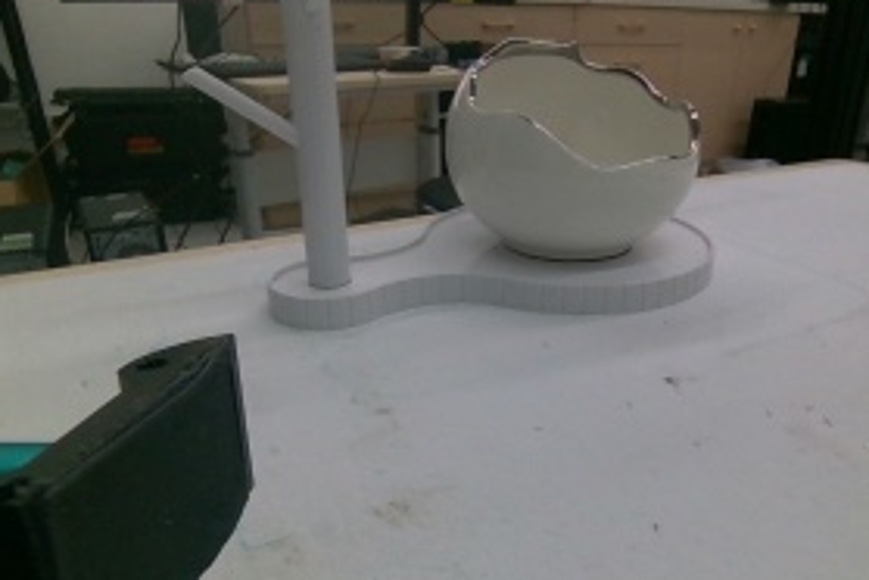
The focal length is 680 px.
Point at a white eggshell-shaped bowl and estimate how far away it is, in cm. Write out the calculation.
Position in the image: (559, 176)
Opposite edges: (453, 106), (677, 207)
Apparent size = √((677 - 453)² + (207 - 106)²) = 246 px
Actual size ≈ 12.5 cm
Distance = focal length × actual size / apparent size = 680 × 12.5 / 246 = 34.6 cm
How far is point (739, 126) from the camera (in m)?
3.308
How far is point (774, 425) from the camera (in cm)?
24.7
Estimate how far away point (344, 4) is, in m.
2.028
